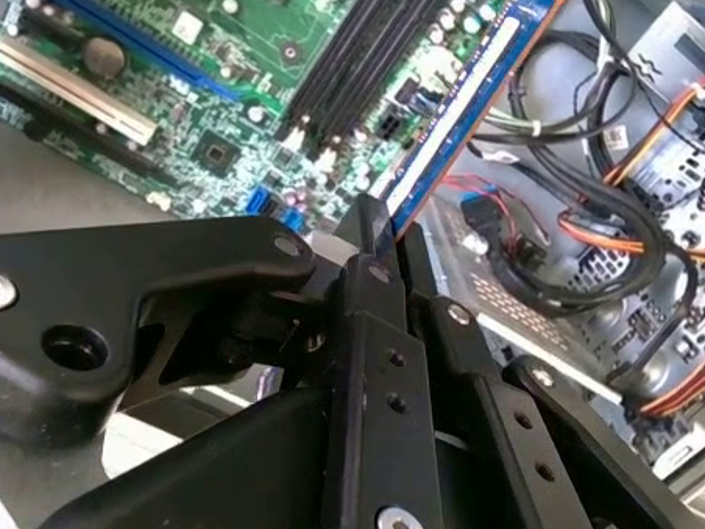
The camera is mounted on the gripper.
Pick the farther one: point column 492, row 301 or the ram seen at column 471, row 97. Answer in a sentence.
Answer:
Of point column 492, row 301 and the ram seen at column 471, row 97, the one with the larger depth is point column 492, row 301.
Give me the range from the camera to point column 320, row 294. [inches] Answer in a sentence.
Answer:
The estimated depth of point column 320, row 294 from the camera is 4.4 inches.
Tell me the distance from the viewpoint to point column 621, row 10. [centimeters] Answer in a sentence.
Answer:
The depth of point column 621, row 10 is 32.9 centimeters.
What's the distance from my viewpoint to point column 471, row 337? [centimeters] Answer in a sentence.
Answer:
The distance from the camera to point column 471, row 337 is 12.1 centimeters.
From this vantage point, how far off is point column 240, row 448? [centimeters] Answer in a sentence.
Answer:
From the lens, point column 240, row 448 is about 7.3 centimeters away.
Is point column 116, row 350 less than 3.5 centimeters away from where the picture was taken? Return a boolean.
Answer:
false
